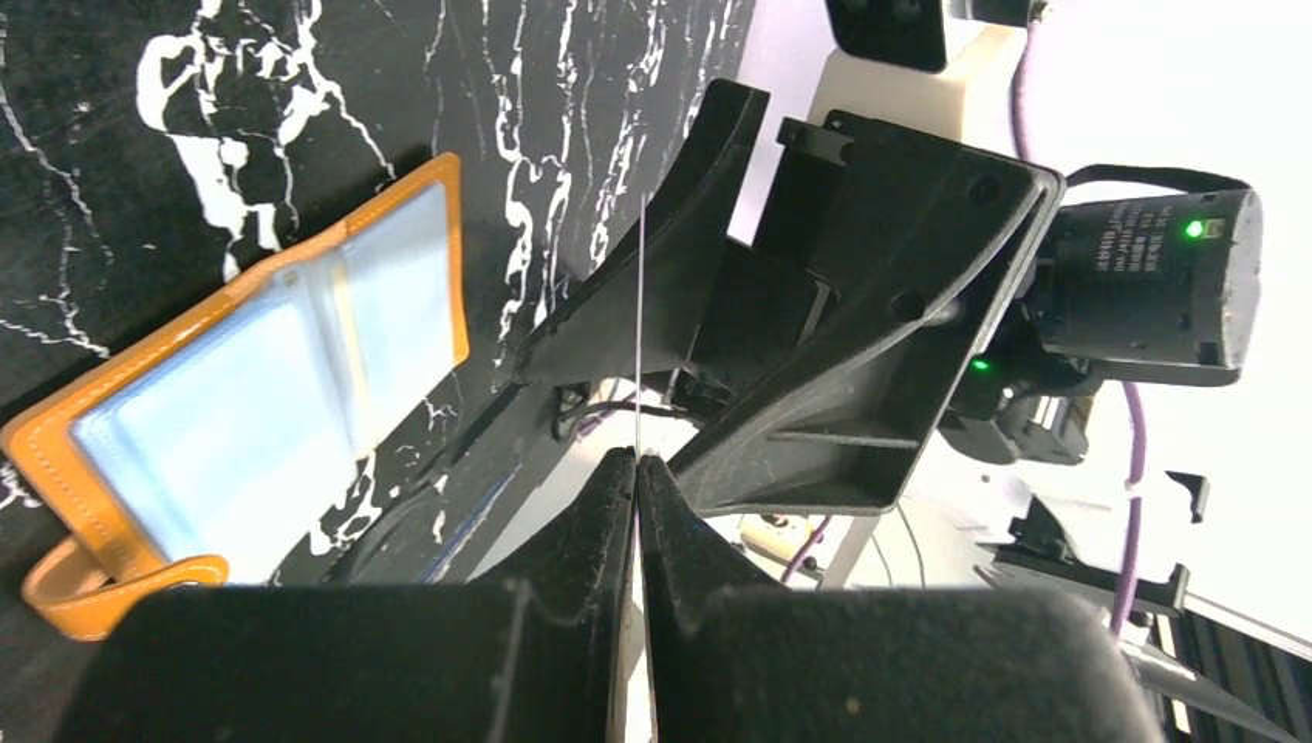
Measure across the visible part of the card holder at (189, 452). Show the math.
True span ≈ 16.3 cm
Edge pixels: (39, 563), (462, 294)
Apparent span = √((462 − 39)² + (563 − 294)²) = 501 px
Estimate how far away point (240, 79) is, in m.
0.161
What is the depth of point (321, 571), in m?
0.284
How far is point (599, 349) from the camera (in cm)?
21.7
